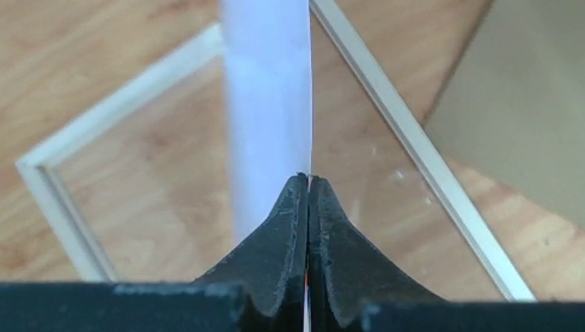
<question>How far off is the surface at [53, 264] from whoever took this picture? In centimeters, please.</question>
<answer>Close to 52 cm.</answer>
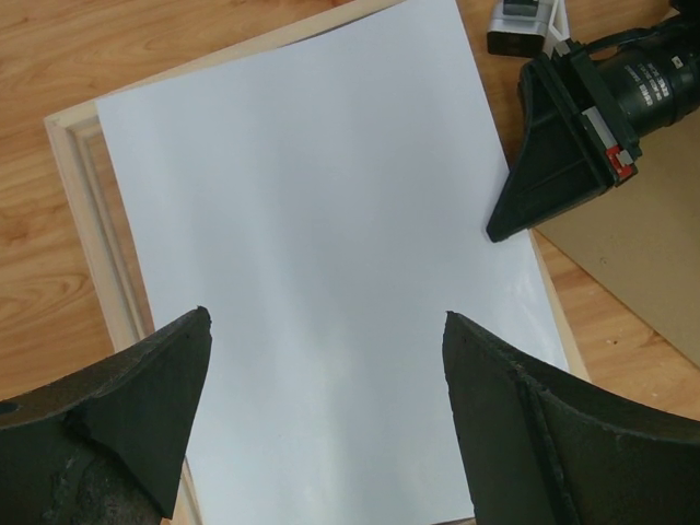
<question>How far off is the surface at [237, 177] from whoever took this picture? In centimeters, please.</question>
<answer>Close to 39 cm.</answer>
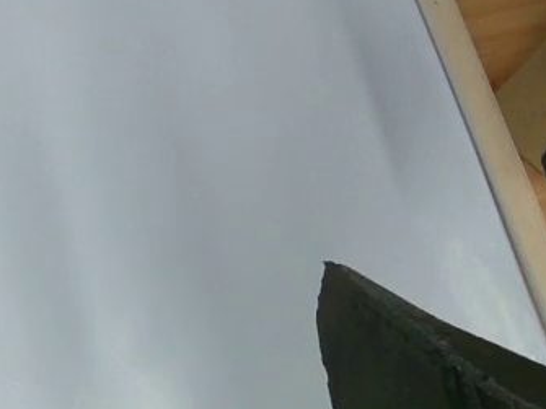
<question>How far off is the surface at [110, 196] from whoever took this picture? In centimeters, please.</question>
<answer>Close to 40 cm.</answer>
